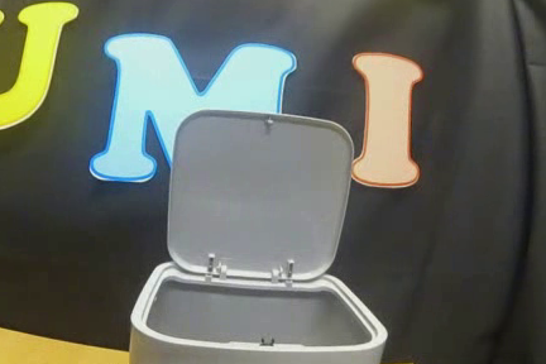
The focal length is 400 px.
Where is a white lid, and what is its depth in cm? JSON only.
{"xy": [260, 177], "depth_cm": 40.9}
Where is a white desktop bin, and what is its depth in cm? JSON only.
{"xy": [249, 325], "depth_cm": 44.2}
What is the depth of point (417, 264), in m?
0.754
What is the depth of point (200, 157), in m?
0.397
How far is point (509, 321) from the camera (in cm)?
73.6
